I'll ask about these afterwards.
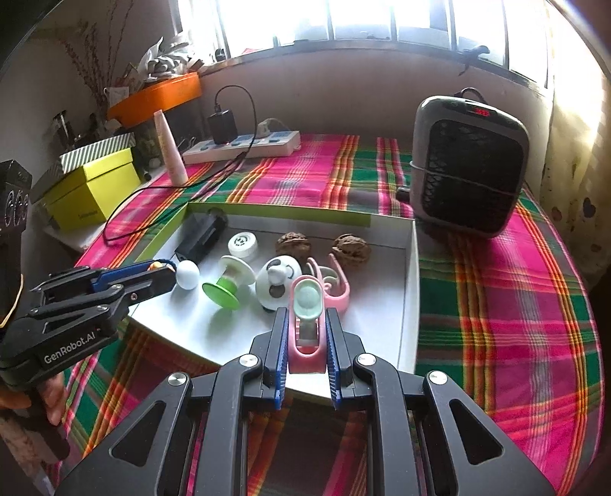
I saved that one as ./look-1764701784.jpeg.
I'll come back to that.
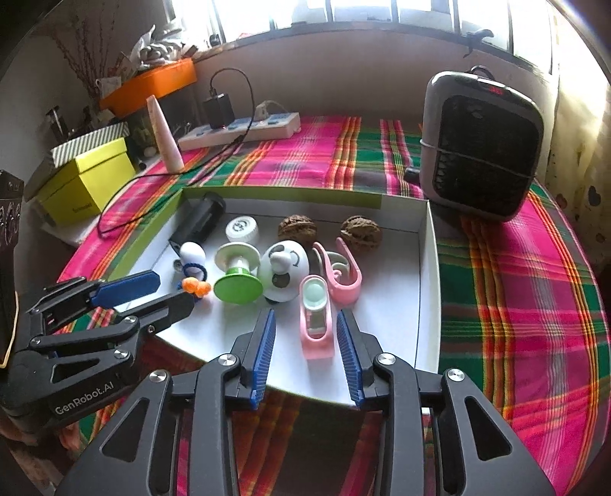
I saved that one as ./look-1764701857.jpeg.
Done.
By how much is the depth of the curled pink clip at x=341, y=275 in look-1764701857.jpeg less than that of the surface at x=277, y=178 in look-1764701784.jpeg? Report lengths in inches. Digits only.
6.7
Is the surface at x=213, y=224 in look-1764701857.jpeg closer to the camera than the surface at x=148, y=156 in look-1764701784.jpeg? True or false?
true
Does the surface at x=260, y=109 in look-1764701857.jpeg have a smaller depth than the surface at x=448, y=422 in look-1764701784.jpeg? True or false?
false
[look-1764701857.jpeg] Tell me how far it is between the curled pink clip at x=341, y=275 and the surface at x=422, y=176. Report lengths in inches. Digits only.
5.2
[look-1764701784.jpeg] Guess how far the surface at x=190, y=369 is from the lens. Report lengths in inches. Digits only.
5.8
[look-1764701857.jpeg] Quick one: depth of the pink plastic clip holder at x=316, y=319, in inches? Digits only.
4.9
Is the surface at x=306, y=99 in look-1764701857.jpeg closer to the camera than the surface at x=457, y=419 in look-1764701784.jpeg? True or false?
false
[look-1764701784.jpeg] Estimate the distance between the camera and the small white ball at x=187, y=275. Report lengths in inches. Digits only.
7.3
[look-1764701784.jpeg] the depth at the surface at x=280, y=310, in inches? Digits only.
4.5
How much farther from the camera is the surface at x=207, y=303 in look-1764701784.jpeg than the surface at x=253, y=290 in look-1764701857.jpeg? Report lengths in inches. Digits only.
1.4
